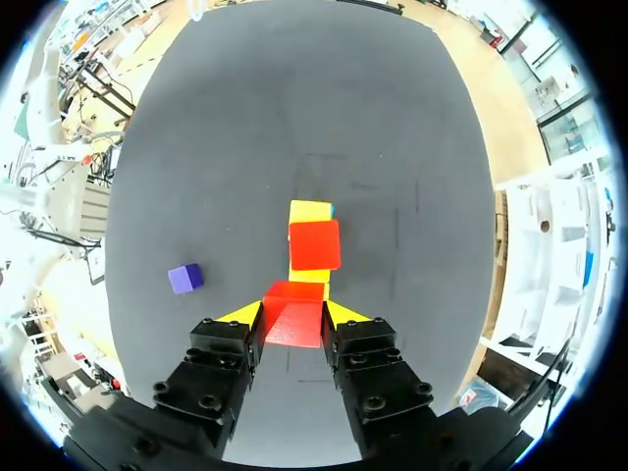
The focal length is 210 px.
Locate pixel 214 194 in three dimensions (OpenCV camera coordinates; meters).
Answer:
(-0.111, -0.044, 0.246)

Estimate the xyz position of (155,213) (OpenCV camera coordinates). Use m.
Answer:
(-0.210, -0.023, 0.245)

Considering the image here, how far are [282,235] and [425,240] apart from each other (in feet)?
0.61

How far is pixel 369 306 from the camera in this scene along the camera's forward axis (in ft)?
0.77

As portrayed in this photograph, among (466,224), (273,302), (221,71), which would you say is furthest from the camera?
(221,71)

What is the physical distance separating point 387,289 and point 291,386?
0.19 m

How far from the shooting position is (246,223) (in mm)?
243

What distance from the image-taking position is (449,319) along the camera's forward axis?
0.23 m

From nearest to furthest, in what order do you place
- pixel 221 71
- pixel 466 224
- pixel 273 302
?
pixel 273 302
pixel 466 224
pixel 221 71

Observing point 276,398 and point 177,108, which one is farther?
point 177,108

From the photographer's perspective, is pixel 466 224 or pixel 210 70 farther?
pixel 210 70

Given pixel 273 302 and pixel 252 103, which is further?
pixel 252 103

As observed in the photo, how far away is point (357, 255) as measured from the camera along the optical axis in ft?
0.79

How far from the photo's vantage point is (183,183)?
247mm

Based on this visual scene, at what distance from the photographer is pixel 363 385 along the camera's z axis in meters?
0.05

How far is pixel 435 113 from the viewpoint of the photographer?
249mm

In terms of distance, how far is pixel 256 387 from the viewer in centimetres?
22.9

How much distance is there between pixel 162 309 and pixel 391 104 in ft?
1.50

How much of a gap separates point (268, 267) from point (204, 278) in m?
0.09

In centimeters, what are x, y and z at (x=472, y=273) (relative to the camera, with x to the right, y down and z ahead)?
(26.3, 6.8, 23.4)

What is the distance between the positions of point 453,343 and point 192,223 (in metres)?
0.43

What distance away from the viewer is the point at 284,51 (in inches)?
10.21

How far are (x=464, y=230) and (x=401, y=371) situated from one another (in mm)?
279
